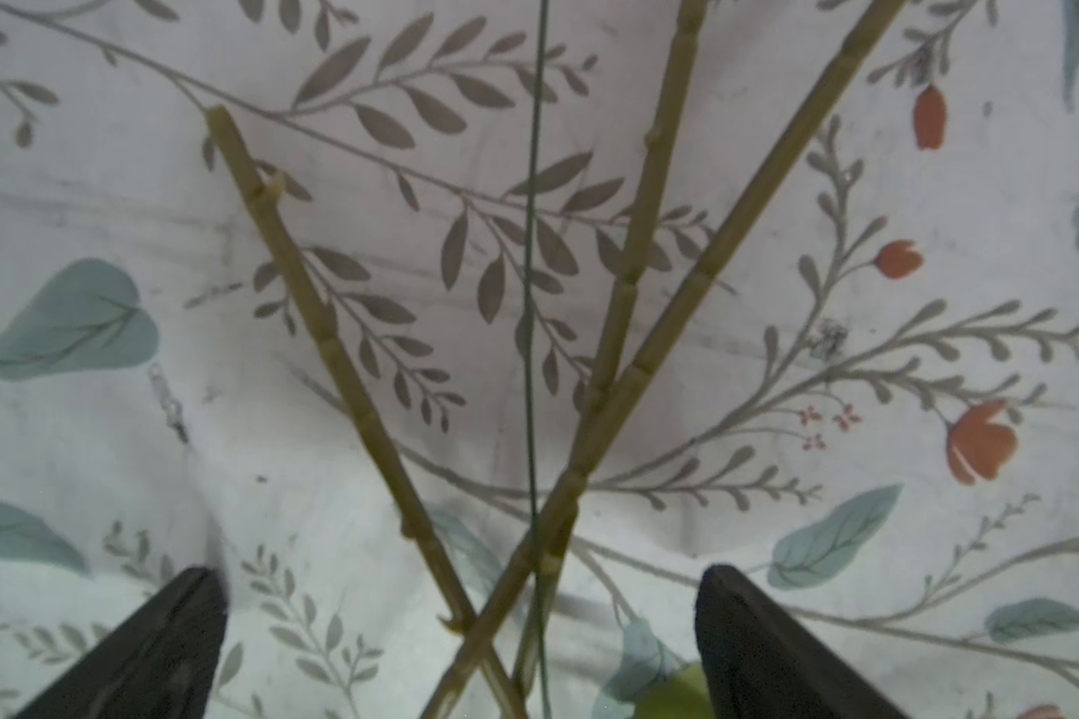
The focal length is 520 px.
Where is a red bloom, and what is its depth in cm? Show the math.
Pixel: (982, 443)
Edge pixels: (947, 455), (1014, 432)
Size in pixels = sqrt((1014 - 947)^2 + (455 - 432)^2) = 71 px
Real size ≈ 1.3 cm
Distance from the camera = focal length * real size / size in pixels = 520 * 1.3 / 71 = 9.5 cm
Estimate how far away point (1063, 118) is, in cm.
8.8
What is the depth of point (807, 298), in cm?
9.2
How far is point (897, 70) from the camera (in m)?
0.09
